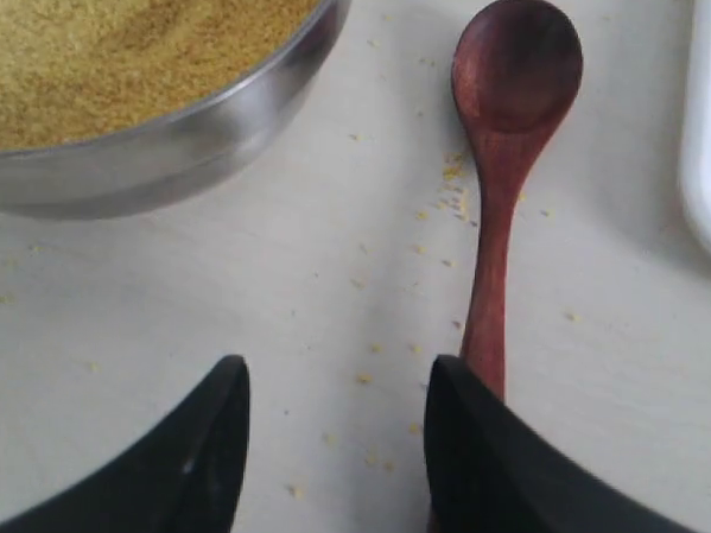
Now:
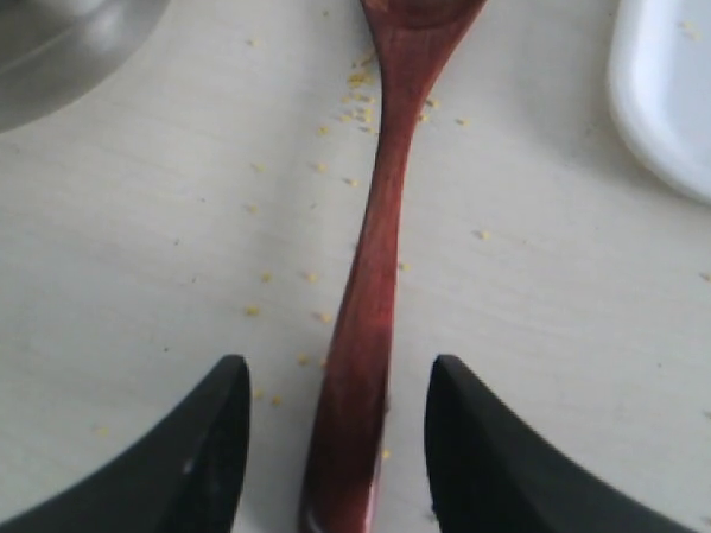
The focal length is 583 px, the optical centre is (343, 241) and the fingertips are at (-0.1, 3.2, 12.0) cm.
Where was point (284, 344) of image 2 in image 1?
[395, 412]
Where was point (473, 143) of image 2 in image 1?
[557, 232]
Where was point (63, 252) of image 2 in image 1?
[192, 318]
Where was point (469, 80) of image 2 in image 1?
[551, 176]
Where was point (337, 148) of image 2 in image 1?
[435, 233]
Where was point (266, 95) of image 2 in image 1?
[370, 183]
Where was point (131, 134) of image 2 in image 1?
[251, 214]
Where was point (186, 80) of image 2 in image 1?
[300, 168]
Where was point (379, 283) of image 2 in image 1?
[491, 359]
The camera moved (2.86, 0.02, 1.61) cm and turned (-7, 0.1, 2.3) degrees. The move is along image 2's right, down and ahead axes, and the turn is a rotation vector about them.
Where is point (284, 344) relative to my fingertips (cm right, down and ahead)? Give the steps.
Match in image 1: (395, 412)
Lens distortion: small
Corrected for the turn = (395, 412) rotated by (7, -0.1, -2.3) degrees = (398, 335)
Parallax in x = 398 − 284 = 114 px
Pixels from centre = 398 − 343 = 55 px
Depth = (focal length × move right − pixels from centre × move ahead) ÷ parallax = (583 × 2.86 − 55 × 1.61) ÷ 114 = (1667.38 − 88.55) ÷ 114 = 1578.83 ÷ 114 = 13.8 cm
Right of the camera = (x − centre x) × depth ÷ focal length = (284 − 343) × 13.8 ÷ 583 = -1.4 cm
Down from the camera = (y − centre y) × depth ÷ focal length = (344 − 241) × 13.8 ÷ 583 = 2.4 cm
Offset = (right, down, depth) − fingertips = (-1.4, 2.4, 13.8) − (-0.1, 3.2, 12.0) = (-1.3, -0.8, 1.8) cm
Between the fingers? no
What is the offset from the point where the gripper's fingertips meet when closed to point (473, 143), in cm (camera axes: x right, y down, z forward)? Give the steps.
Match in image 1: (557, 232)
Lens distortion: small
Corrected for the turn = (557, 232) rotated by (7, -0.1, -2.3) degrees = (556, 152)
Parallax in x = 556 − 473 = 83 px
Pixels from centre = 556 − 343 = 213 px
Depth = (focal length × move right − pixels from centre × move ahead) ÷ parallax = (583 × 2.86 − 213 × 1.61) ÷ 83 = (1667.38 − 342.93) ÷ 83 = 1324.45 ÷ 83 = 16.0 cm
Right of the camera = (x − centre x) × depth ÷ focal length = (473 − 343) × 16.0 ÷ 583 = 3.6 cm
Down from the camera = (y − centre y) × depth ÷ focal length = (143 − 241) × 16.0 ÷ 583 = -2.7 cm
Offset = (right, down, depth) − fingertips = (3.6, -2.7, 16.0) − (-0.1, 3.2, 12.0) = (3.7, -5.9, 4.0) cm
Between the fingers? no
